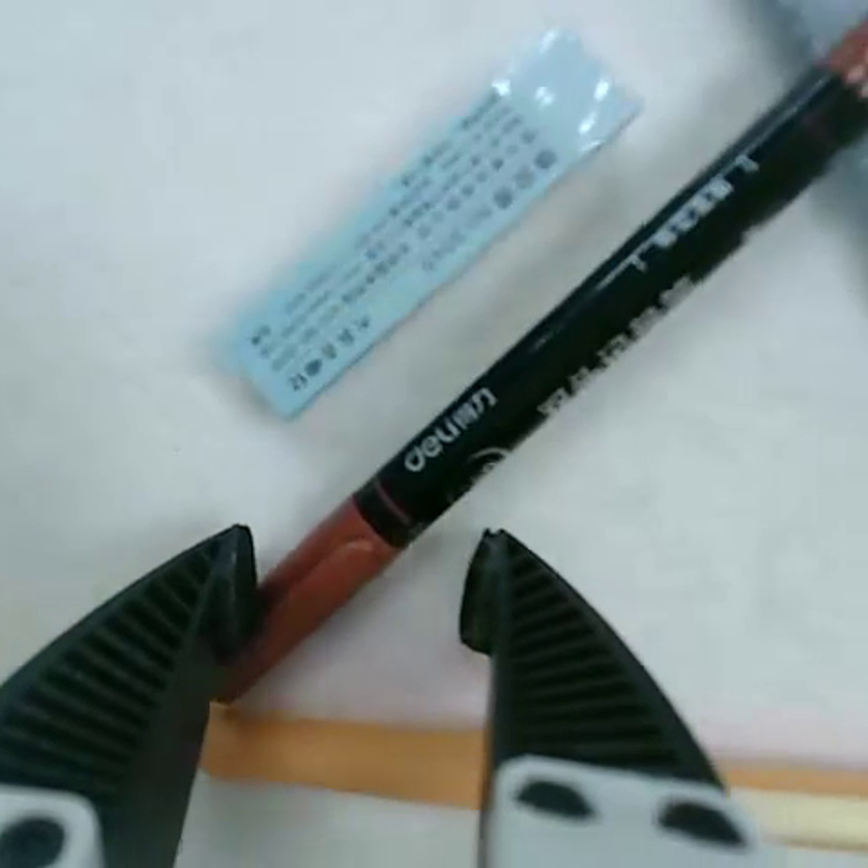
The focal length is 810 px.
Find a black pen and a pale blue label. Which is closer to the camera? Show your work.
Black pen: at (568, 344), depth ≈ 10.2 cm
Pale blue label: at (434, 217), depth ≈ 12.4 cm
Depths: 10.2 < 12.4
Closer to the camera: black pen
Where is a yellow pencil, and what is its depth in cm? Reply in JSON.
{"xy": [442, 758], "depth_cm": 13.8}
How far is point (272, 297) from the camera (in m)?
0.131
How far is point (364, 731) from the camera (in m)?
0.142
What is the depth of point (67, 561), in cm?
15.6
